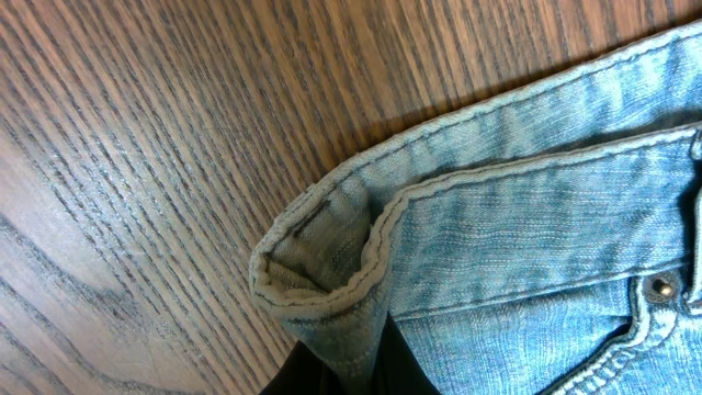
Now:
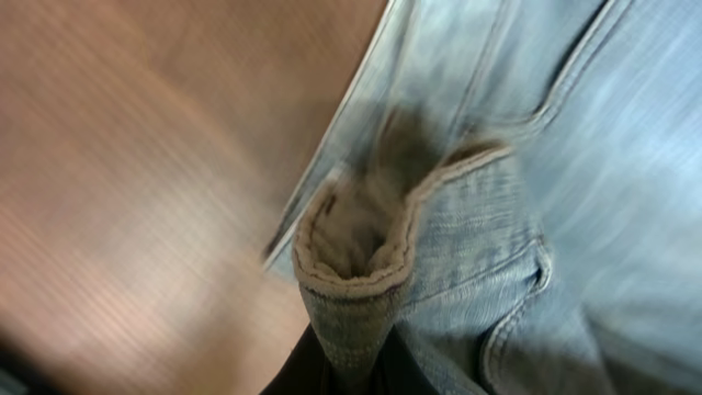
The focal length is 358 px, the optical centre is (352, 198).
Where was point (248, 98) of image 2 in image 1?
[74, 72]
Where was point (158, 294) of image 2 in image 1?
out of view
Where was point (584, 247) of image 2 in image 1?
out of view
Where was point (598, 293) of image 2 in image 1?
out of view
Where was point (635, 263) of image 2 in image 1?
out of view
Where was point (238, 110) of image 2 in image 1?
[45, 93]
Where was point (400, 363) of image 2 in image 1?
on the gripper
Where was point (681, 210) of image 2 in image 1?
out of view
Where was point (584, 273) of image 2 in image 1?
out of view
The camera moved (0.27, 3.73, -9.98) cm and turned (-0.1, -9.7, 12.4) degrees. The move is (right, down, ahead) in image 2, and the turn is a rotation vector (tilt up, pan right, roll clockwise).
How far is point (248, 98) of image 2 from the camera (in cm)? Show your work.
Same point in image 1: (74, 72)
Lens distortion: small
Without the rotation = (74, 72) rotated by (0.1, 9.7, -12.4) degrees = (143, 135)
Disparity in x = 143 - 248 = -105 px
Pixels from centre = 143 - 352 = -209 px
Depth = (focal length × move right - pixels from centre × move ahead) / disparity = (358 × 0.27 - (-209) × (-9.98)) / (-105) = (96.66 - 2085.82) / (-105) = -1989.16 / (-105) = 18.9 cm
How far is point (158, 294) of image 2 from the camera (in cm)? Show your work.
Same point in image 1: out of view, so can't triangulate
Estimated depth ≈ 21.7 cm
